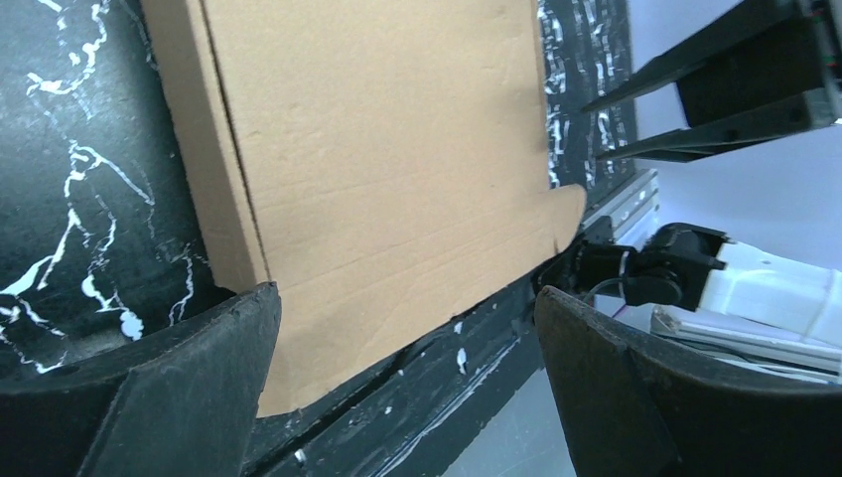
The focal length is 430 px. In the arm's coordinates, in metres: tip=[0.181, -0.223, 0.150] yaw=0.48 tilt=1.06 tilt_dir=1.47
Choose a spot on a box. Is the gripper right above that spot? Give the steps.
Box: pixel (357, 106)
Going straight down, the gripper lands at: (297, 273)
Offset right in the image ≈ 0.035 m
Offset up in the image ≈ 0.083 m
Image right, in the arm's axes = (cos(yaw), sin(yaw)) = (cos(0.48), sin(0.48)) = (0.887, 0.462)
Image up, in the arm's axes = (-sin(yaw), cos(yaw)) = (-0.462, 0.887)
Move = offset right · image right + offset up · image up = 0.035 · (0.887, 0.462) + 0.083 · (-0.462, 0.887) = (-0.007, 0.090) m
New position = tip + move = (0.181, -0.223) + (-0.007, 0.090) = (0.174, -0.133) m
Length of the move = √((-0.007)² + 0.090²) = 0.090 m
Lined up (within 0.02 m)? 0.090 ≥ 0.02, so no
